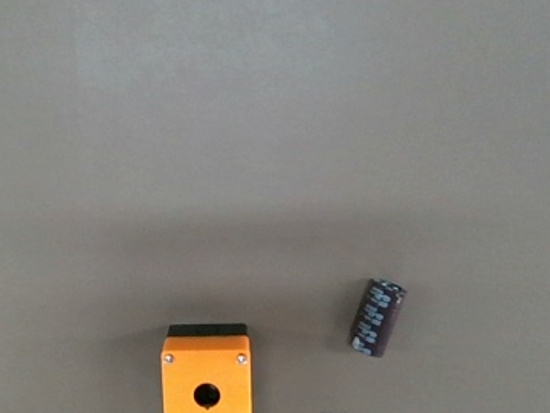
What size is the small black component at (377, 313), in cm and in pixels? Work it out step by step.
True size ≈ 6.6 cm
Edge pixels: (363, 354), (388, 282)
Apparent size = √((388 − 363)² + (354 − 282)²) = 76 px
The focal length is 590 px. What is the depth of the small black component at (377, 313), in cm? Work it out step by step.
Distance = focal length × true size ÷ apparent size = 590 × 6.6 ÷ 76 = 51.2 cm
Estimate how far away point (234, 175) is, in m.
0.508
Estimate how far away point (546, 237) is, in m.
0.502
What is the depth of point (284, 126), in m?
0.498
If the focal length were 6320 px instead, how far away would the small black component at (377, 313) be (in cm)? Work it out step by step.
Distance = focal length × true size ÷ apparent size = 6320 × 6.6 ÷ 76 = 548.8 cm
